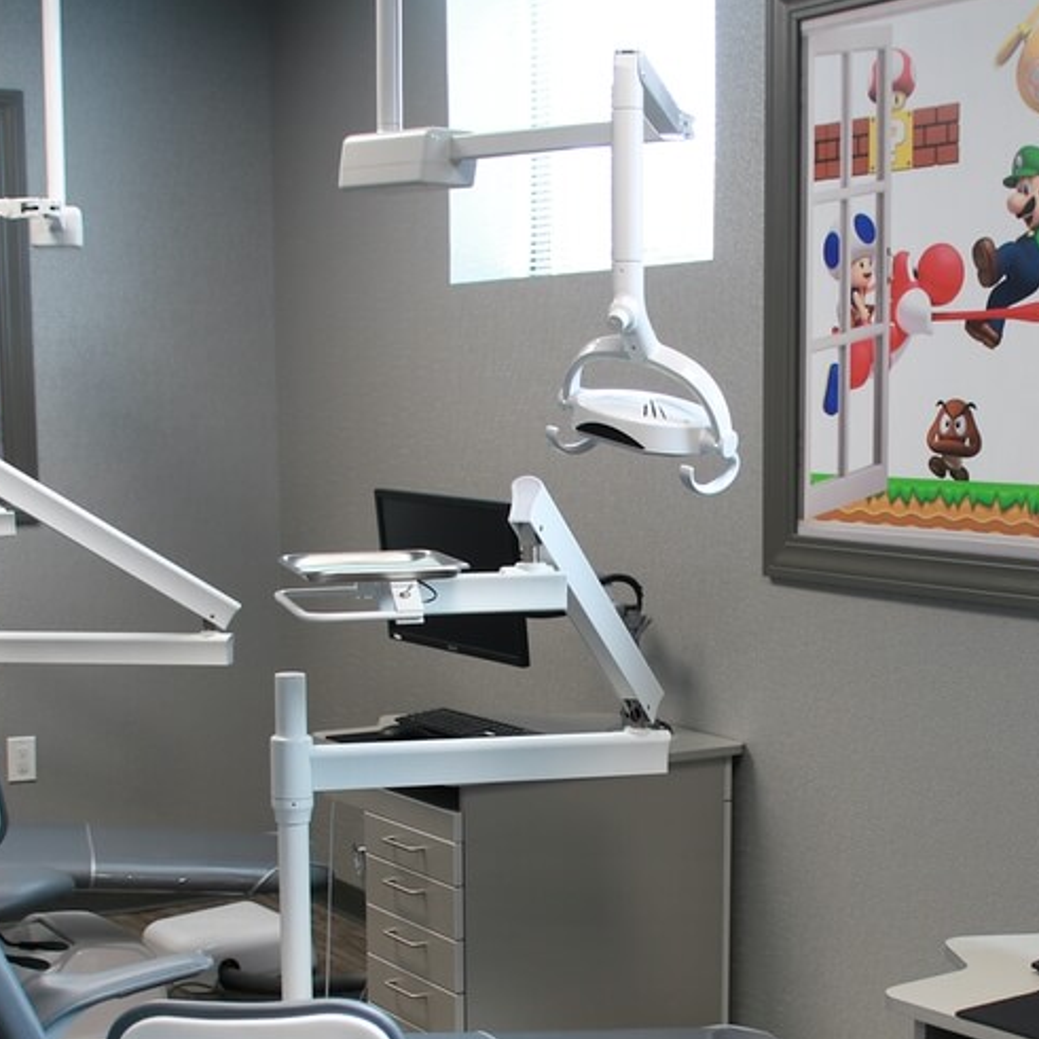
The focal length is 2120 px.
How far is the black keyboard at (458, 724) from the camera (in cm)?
412.5
